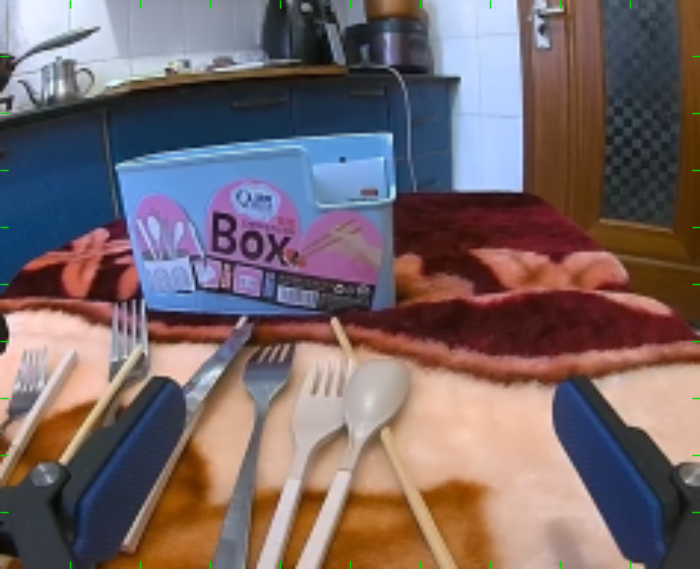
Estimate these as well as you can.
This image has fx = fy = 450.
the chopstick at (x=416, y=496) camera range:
14 cm
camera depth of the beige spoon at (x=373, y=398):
19 cm
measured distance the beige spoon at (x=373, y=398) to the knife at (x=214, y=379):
8 cm
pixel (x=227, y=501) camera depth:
15 cm
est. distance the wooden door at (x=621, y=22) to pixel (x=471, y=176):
80 cm
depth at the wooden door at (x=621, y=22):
99 cm
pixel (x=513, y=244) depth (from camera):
37 cm
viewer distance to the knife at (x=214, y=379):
20 cm
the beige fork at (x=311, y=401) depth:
20 cm
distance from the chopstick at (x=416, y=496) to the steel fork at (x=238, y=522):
6 cm
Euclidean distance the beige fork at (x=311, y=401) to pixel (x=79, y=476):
14 cm
